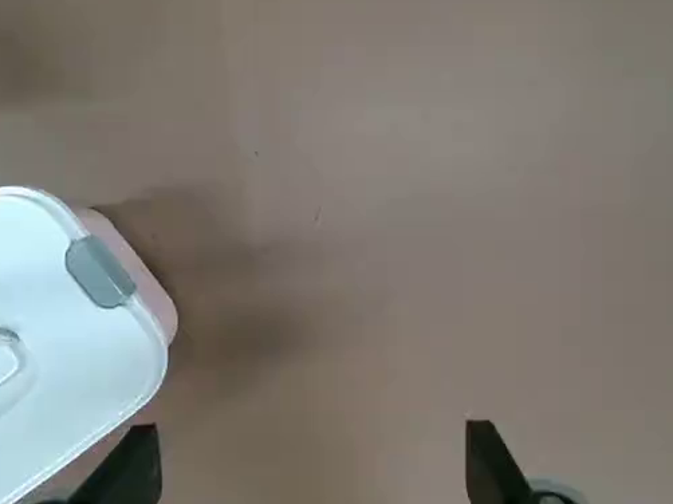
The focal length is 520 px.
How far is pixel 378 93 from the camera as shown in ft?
1.937

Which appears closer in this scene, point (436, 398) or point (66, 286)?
point (66, 286)

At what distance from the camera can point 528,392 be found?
2.059ft

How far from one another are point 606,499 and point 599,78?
51.4 centimetres

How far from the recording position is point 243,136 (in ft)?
1.955

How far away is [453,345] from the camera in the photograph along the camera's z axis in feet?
2.041

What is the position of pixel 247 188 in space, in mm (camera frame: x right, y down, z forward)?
(-103, -74, 602)

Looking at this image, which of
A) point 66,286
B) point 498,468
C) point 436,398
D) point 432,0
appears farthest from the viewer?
point 436,398

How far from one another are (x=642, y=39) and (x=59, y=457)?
0.758 m

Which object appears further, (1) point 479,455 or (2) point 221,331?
(2) point 221,331

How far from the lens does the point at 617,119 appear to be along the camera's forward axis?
1.947ft

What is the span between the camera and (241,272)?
0.613 m

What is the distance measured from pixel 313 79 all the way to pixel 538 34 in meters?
0.264

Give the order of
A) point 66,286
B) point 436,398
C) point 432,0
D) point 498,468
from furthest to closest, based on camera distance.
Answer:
point 436,398 → point 432,0 → point 66,286 → point 498,468

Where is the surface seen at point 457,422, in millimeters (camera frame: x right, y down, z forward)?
(148, 208, 632)

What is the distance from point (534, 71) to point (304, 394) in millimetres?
465

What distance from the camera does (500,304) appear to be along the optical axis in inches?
24.28

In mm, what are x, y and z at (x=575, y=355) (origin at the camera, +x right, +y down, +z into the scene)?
(290, 126, 623)

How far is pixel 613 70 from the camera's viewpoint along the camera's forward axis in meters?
0.587

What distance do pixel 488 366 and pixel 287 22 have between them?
46.7 cm

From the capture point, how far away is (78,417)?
485 millimetres

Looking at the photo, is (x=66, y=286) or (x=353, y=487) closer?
(x=66, y=286)

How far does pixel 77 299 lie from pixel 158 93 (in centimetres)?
25.7
